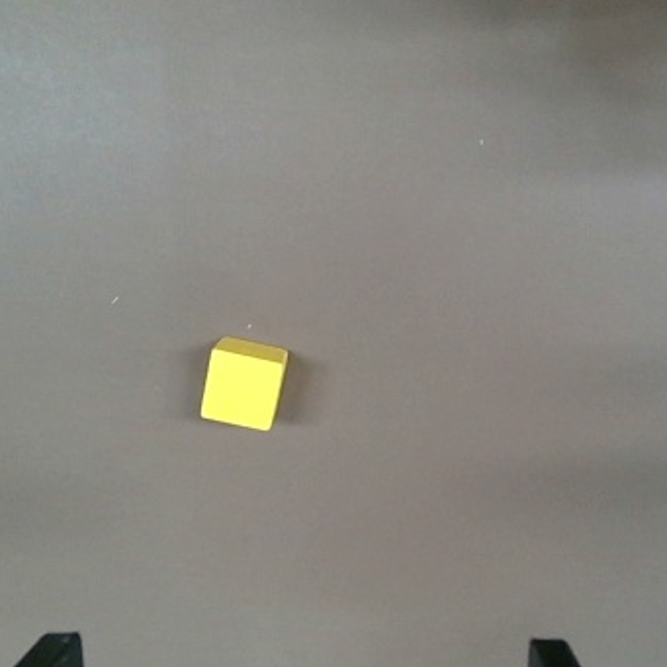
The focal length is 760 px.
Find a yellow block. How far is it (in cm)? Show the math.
Position in the image: (247, 370)
Edge pixels: (208, 376), (281, 390)
Span in pixels = sqrt((281 - 208)**2 + (390 - 376)**2) = 74 px
Actual span ~ 5.0 cm
Depth = focal length * actual span / span in pixels = 760 * 5.0 / 74 = 51.4 cm
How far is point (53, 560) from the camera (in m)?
0.600
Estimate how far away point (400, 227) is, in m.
0.541
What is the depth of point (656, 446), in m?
0.582
